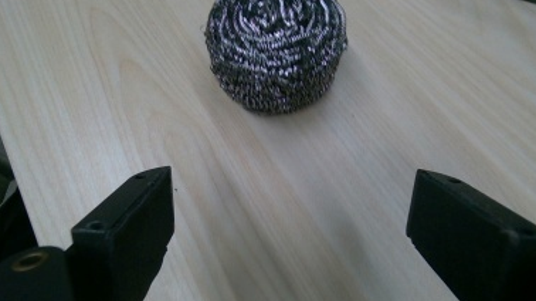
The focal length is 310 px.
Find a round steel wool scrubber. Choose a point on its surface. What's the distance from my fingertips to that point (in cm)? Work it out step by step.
Where the fingertips would meet: pixel (284, 178), depth ~ 11.2 cm
Round steel wool scrubber: pixel (277, 29), depth ~ 11.5 cm
Ahead = object depth - fingertip depth = 11.5 - 11.2 = 0.3 cm
Right of the fingertips ~ -0.3 cm
Down from the fingertips ~ -5.6 cm
Total distance = sqrt(ahead**2 + right**2 + down**2) = sqrt(0.3**2 + (-0.3)**2 + (-5.6)**2) = 5.6 cm
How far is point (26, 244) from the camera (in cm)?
22.3
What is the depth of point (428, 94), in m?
0.147
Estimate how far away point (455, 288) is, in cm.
7.4
